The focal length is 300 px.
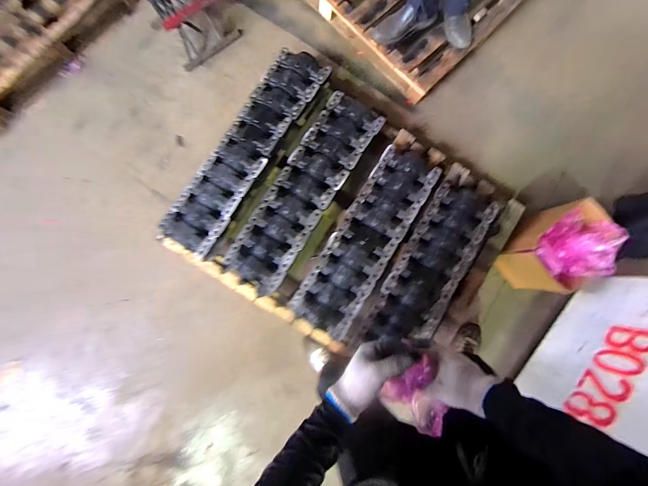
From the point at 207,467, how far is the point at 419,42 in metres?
1.983

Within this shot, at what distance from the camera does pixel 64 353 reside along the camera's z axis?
1.173m

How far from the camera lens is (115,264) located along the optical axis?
1297 mm

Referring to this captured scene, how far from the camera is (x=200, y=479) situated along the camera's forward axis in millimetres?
1167

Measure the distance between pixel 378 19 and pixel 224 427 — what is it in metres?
1.780

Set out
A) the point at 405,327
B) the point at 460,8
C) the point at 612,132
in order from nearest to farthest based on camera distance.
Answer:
1. the point at 405,327
2. the point at 460,8
3. the point at 612,132

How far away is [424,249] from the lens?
1.112 metres

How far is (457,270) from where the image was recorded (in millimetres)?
1084

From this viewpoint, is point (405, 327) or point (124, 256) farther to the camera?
point (124, 256)

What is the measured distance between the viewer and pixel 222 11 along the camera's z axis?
1275mm

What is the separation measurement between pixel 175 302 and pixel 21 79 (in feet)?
3.622

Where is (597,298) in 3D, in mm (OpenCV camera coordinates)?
(960, 193, 1040)

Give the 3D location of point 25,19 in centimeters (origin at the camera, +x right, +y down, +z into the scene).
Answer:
(-120.6, -90.4, 119.9)

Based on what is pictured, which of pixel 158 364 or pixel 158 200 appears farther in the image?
pixel 158 200

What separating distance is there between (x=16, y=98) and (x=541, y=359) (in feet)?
7.643

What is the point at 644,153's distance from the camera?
1.242m

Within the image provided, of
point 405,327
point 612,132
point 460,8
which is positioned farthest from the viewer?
point 612,132

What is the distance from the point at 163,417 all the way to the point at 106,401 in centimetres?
22.1

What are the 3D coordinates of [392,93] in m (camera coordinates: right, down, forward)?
(0.307, -0.673, 1.332)

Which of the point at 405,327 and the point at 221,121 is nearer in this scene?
the point at 405,327

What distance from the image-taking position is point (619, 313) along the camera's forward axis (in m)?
0.961

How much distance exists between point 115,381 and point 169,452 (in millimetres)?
356

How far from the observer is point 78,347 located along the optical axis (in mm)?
1192
